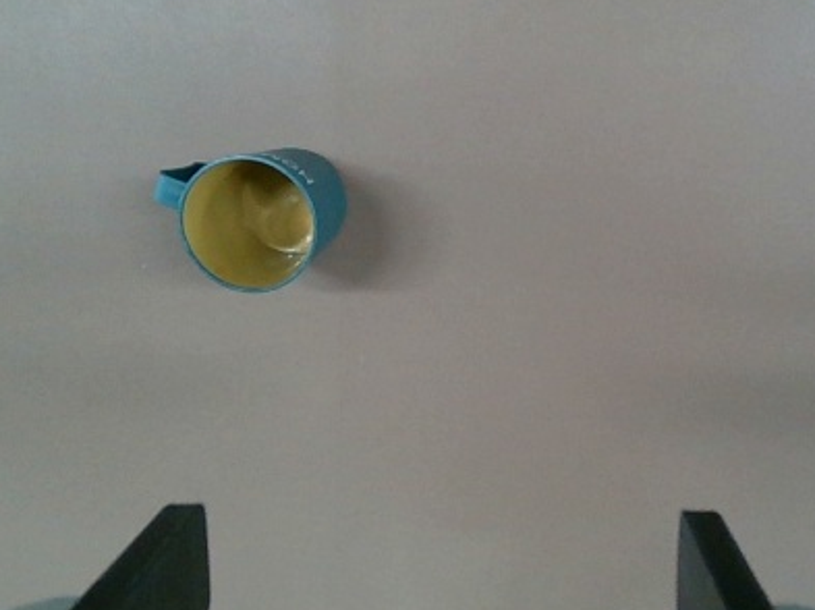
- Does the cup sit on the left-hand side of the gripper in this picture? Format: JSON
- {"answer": true}
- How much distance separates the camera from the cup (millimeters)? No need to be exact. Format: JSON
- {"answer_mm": 561}
